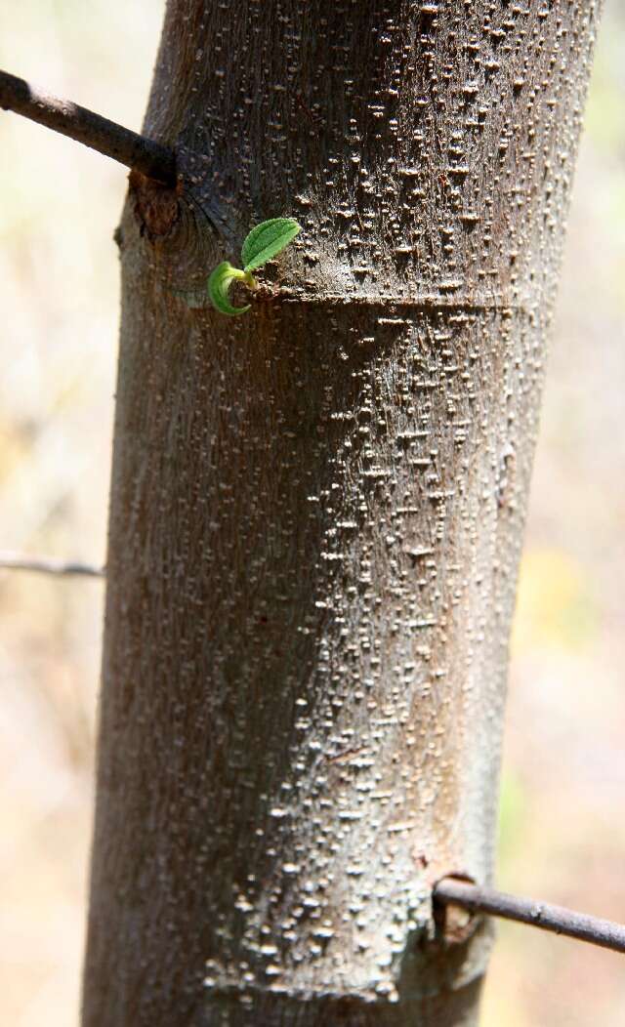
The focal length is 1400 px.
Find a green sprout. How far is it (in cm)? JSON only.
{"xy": [251, 261], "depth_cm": 30.2}
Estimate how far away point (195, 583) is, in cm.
34.8
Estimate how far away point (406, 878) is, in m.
0.363
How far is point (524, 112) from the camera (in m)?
0.321
